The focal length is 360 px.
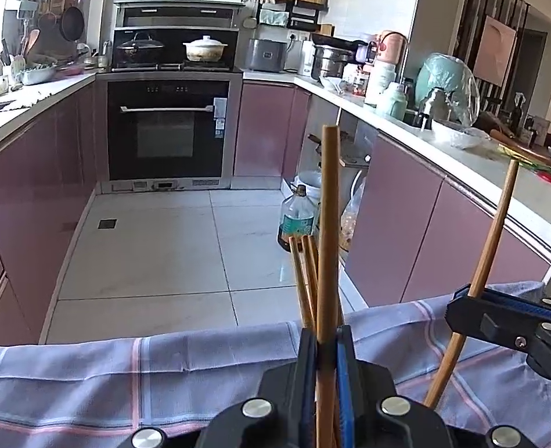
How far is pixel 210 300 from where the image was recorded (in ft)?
4.86

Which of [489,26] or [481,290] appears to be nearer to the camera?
[481,290]

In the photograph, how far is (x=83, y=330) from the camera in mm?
1208

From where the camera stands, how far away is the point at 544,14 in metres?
2.81

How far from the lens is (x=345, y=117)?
1.58 m

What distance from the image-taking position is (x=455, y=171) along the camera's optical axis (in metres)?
0.84

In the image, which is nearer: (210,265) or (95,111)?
(210,265)

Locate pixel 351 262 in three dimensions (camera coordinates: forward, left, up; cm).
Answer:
(150.3, -32.5, -16.4)

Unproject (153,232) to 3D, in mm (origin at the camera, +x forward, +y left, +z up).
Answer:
(1872, 667, -40)

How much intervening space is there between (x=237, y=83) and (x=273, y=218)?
2.812 feet

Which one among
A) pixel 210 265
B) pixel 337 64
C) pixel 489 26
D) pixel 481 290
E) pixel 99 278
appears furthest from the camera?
pixel 489 26

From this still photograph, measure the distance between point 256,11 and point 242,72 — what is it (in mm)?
662

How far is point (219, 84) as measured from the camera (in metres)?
2.03

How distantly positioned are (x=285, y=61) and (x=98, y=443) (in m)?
2.38

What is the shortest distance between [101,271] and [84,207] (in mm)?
558

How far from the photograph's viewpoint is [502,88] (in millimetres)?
3097

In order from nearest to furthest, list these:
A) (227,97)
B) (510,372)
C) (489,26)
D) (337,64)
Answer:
(510,372) < (337,64) < (227,97) < (489,26)

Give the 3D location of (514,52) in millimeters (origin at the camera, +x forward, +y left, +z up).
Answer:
(2976, -2559, 1982)

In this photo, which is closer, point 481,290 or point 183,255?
point 481,290

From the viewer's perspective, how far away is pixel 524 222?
0.63 meters

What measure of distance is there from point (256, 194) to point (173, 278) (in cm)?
99.6

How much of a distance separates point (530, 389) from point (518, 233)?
17.78 inches

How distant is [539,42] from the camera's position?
3.01 metres
